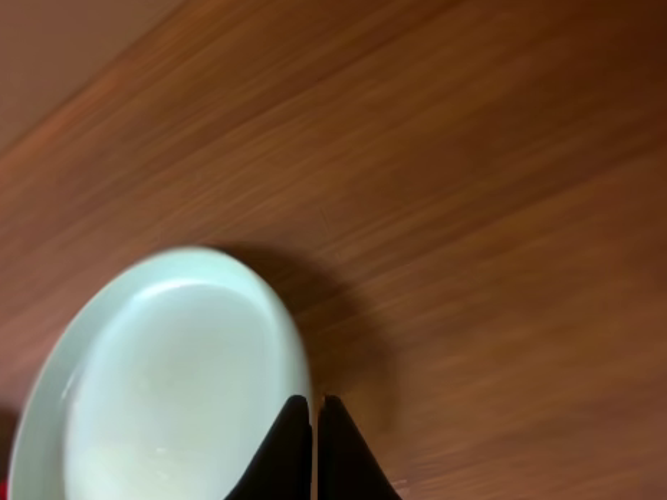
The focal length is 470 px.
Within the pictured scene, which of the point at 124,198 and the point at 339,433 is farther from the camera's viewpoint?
the point at 124,198

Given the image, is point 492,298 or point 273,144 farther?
point 273,144

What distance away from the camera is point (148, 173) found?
1.020 feet

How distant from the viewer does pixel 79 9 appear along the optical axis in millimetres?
289

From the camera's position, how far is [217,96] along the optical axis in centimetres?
30.2

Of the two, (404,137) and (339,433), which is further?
(404,137)

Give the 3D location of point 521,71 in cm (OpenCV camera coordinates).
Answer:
(9.5, -9.1, 24.0)

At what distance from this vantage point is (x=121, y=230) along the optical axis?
31.1 cm

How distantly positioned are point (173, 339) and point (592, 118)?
24.1 cm

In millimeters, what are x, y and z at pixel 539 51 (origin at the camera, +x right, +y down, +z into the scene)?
(104, -101, 239)

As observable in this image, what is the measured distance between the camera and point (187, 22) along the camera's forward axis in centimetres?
32.1

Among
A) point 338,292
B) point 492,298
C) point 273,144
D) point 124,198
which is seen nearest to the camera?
point 492,298

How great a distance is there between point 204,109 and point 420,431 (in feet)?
0.767

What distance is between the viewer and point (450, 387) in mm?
226

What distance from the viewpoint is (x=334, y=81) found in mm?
275

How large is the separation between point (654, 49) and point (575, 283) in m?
0.116

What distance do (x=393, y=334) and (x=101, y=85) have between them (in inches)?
11.10

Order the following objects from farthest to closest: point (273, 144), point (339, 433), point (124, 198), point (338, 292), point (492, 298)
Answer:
point (124, 198), point (273, 144), point (338, 292), point (492, 298), point (339, 433)

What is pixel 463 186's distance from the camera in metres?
0.240

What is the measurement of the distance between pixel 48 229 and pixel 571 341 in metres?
0.345

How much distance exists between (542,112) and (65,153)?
32.4cm

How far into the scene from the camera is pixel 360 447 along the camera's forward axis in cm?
7.1

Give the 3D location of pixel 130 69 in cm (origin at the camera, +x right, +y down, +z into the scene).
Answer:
(-14.9, -13.2, 33.2)
